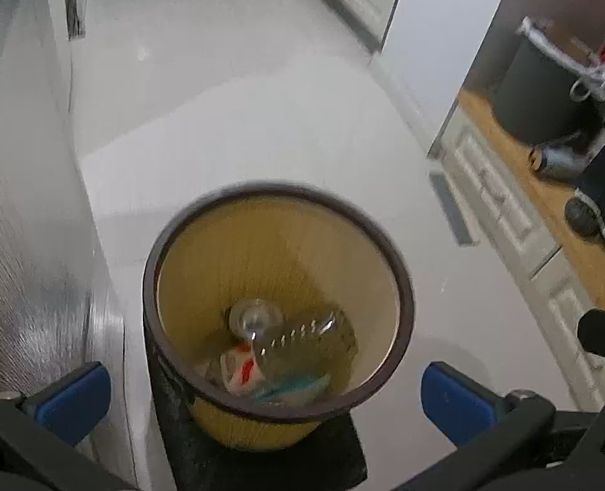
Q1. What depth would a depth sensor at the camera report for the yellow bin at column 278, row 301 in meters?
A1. Somewhere near 0.597 m.

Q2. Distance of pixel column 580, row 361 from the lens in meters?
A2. I'd estimate 0.965 m.

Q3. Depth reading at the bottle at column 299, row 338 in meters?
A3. Maybe 0.534 m.

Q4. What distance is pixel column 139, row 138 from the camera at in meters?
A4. 1.211 m, roughly.

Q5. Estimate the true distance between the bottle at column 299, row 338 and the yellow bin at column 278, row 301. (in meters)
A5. Looks like 0.077 m.

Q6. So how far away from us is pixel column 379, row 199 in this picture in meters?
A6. 1.250 m from the camera.

